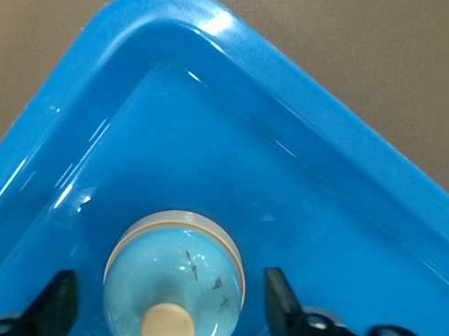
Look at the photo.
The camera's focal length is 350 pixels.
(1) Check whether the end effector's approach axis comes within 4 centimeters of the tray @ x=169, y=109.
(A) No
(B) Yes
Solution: A
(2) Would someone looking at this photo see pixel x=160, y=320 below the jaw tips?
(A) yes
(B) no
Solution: A
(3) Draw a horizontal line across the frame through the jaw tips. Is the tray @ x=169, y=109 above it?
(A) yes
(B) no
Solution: A
